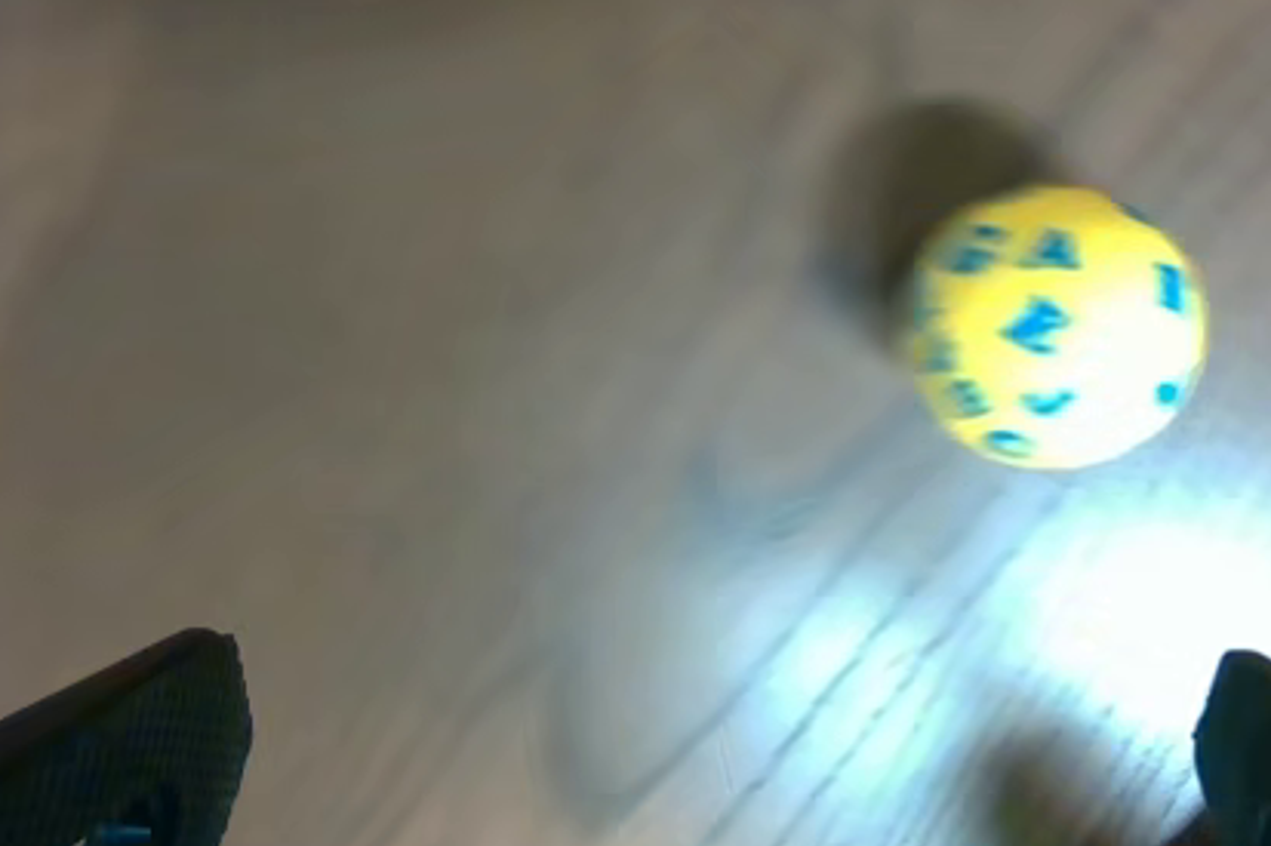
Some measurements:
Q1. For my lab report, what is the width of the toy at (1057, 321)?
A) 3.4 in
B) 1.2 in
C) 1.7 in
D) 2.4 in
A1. D) 2.4 in

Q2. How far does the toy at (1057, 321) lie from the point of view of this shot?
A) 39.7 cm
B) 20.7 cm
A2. B) 20.7 cm

